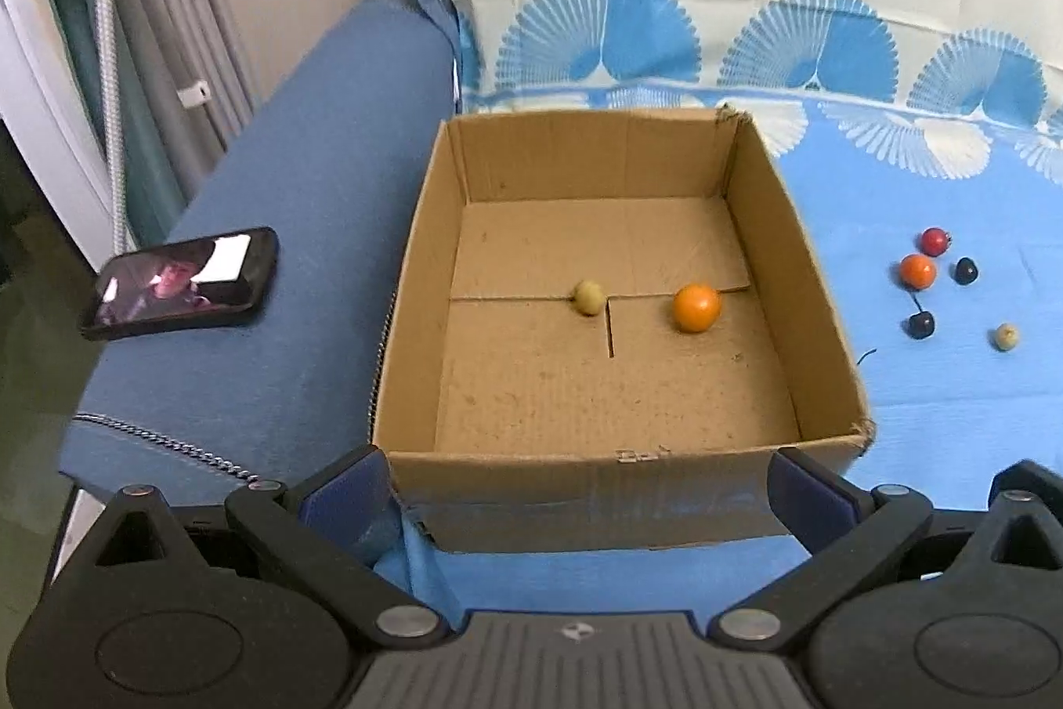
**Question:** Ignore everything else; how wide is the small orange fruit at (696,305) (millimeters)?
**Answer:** 39

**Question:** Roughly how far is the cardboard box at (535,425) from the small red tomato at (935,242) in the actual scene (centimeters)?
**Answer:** 46.6

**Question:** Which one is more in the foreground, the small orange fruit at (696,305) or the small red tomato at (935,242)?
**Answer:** small orange fruit

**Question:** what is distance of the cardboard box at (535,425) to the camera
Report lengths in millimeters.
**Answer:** 423

